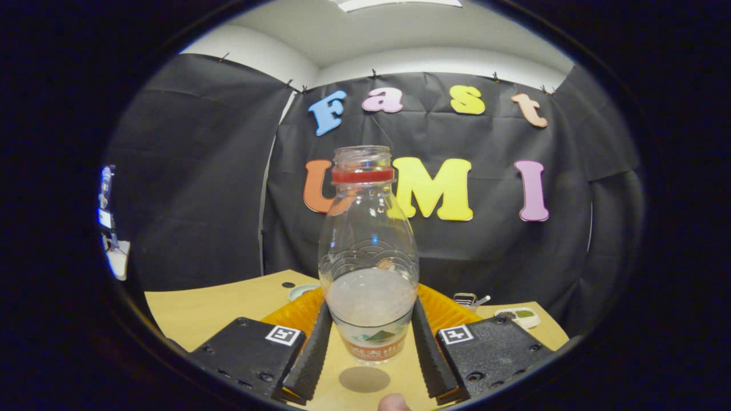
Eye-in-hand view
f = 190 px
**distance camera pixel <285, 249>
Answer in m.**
0.917

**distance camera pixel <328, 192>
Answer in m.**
0.863

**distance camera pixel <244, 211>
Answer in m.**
0.904

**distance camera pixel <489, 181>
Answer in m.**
0.627

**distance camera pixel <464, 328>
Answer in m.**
0.066

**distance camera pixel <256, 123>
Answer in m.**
0.954

